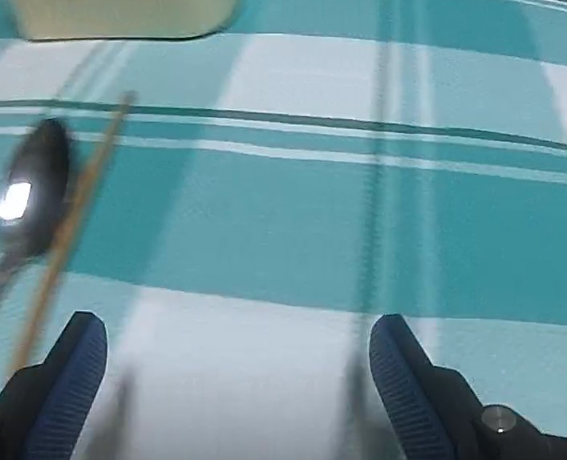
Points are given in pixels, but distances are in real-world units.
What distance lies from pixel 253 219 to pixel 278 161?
0.108 feet

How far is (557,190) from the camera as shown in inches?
7.63

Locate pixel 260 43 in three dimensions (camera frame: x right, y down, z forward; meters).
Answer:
(-0.012, -0.106, 0.268)

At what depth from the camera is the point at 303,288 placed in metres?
0.17

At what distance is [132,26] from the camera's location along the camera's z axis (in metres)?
0.27

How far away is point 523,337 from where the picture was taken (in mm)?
155

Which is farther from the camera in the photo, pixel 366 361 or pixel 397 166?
pixel 397 166

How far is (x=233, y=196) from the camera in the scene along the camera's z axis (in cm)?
19.8

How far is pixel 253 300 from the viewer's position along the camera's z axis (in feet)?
0.56

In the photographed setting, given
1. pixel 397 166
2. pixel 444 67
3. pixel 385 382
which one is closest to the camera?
pixel 385 382

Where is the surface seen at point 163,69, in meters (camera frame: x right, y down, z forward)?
(-0.066, -0.088, 0.256)

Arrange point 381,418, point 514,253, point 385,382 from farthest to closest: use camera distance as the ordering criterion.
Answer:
point 514,253
point 381,418
point 385,382

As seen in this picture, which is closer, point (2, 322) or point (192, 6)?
point (2, 322)

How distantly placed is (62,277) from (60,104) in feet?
0.37

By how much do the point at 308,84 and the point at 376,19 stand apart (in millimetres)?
82

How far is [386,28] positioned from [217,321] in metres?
0.21

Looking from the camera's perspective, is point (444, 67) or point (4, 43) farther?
point (4, 43)

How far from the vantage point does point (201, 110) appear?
23.2 centimetres

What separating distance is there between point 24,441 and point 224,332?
0.315 ft

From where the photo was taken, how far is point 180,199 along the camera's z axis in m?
0.20

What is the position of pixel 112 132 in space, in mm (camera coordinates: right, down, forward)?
(-82, -47, 225)

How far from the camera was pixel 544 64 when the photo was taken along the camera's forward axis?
0.825 ft

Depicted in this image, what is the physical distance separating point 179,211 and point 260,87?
0.09 metres
